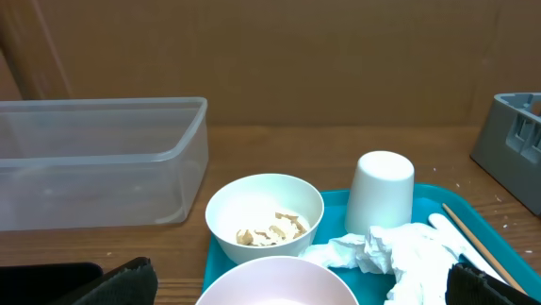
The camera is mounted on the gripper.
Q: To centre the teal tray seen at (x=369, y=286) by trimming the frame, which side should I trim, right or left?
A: left
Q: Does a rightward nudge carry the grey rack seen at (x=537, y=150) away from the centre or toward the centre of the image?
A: away from the centre
